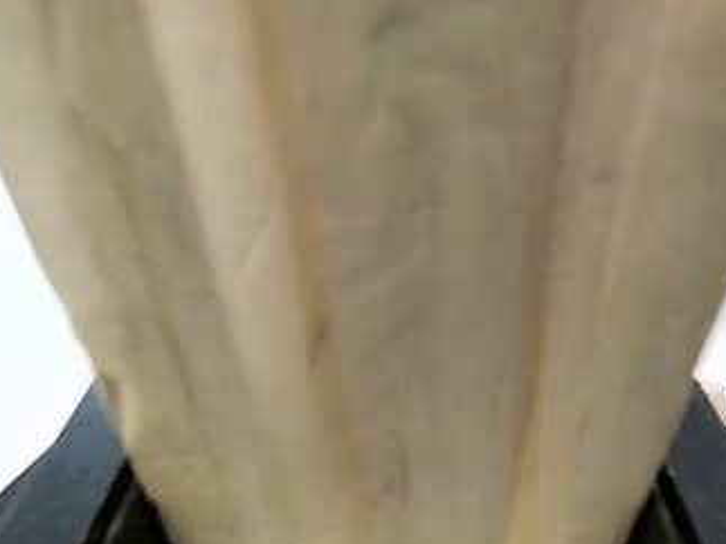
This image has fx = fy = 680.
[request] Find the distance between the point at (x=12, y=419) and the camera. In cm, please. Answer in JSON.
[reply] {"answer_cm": 30.1}
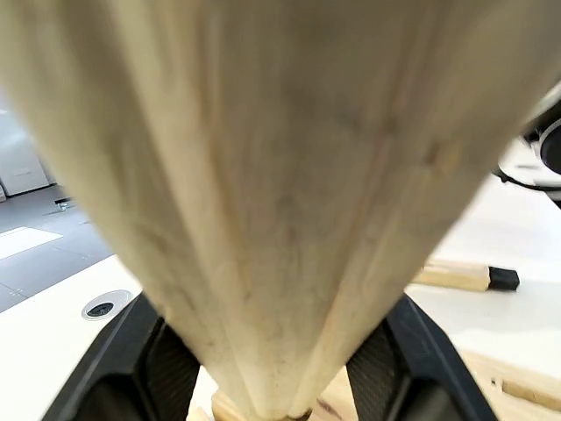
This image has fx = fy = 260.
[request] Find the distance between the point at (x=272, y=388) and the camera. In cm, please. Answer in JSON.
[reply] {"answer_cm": 7.2}
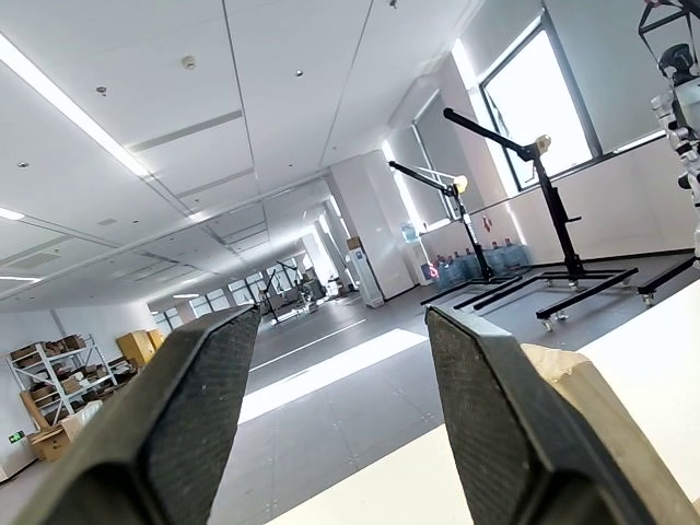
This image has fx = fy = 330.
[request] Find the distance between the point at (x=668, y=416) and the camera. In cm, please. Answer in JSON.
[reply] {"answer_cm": 36.9}
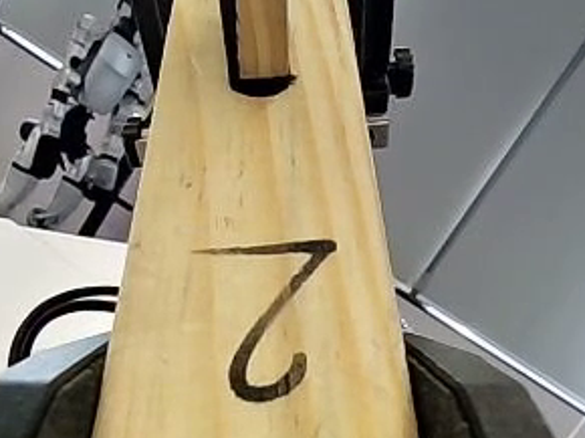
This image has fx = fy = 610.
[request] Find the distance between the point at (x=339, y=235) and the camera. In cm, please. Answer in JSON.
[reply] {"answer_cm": 9.8}
